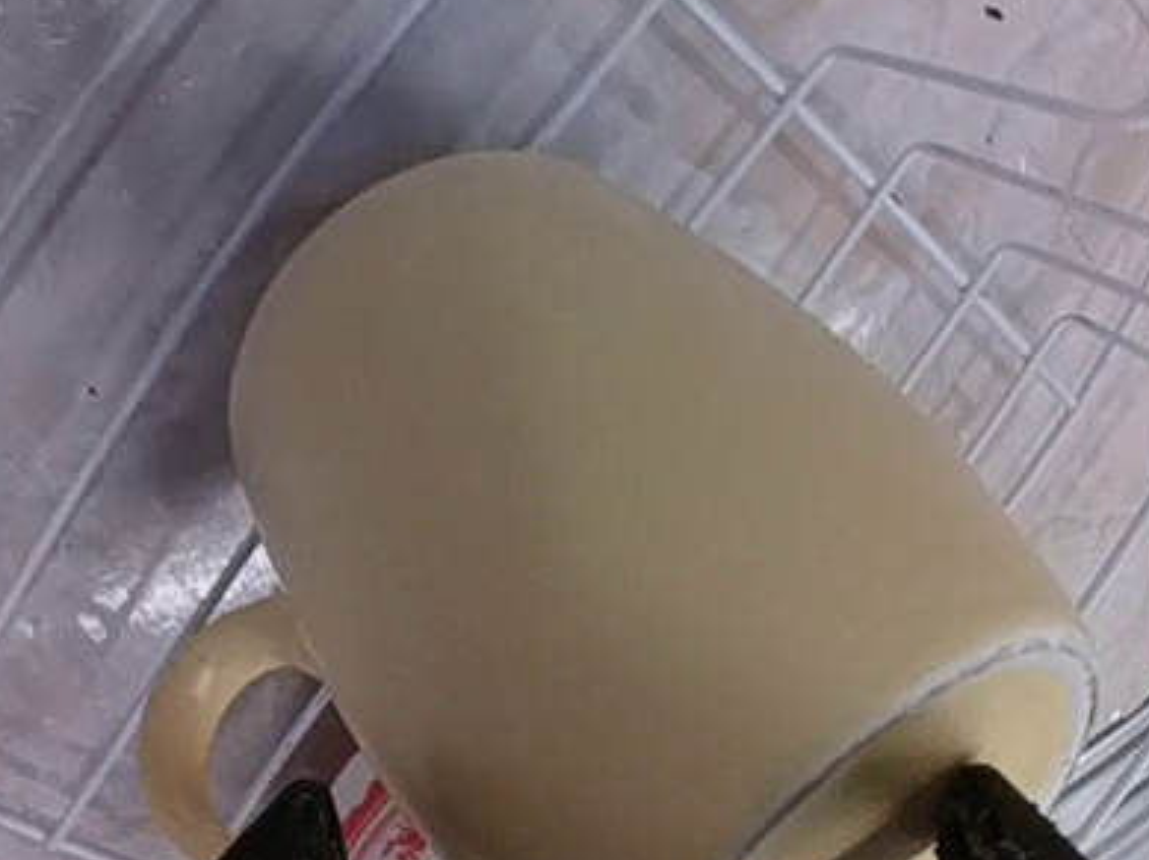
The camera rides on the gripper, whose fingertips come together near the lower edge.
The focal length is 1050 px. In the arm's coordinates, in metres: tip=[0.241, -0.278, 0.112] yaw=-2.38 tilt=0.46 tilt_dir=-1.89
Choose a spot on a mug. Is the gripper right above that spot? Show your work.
Mug: pixel (654, 601)
Going straight down, the gripper lands at: (639, 826)
Error right in the picture ≈ 0.002 m
Error up in the picture ≈ 0.026 m
Picture right, in the arm's axes = (cos(yaw), sin(yaw)) = (cos(-2.38), sin(-2.38)) = (-0.724, -0.690)
Picture up, in the arm's axes = (-sin(yaw), cos(yaw)) = (0.690, -0.724)
Move = error right · picture right + error up · picture up = 0.002 · (-0.724, -0.690) + 0.026 · (0.690, -0.724) = (0.016, -0.020) m
Goal = tip + move = (0.241, -0.278) + (0.016, -0.020) = (0.257, -0.298) m
Distance to move = √(0.016² + (-0.020)²) = 0.026 m
Lined up (within 0.02 m)? 0.026 ≥ 0.02, so no
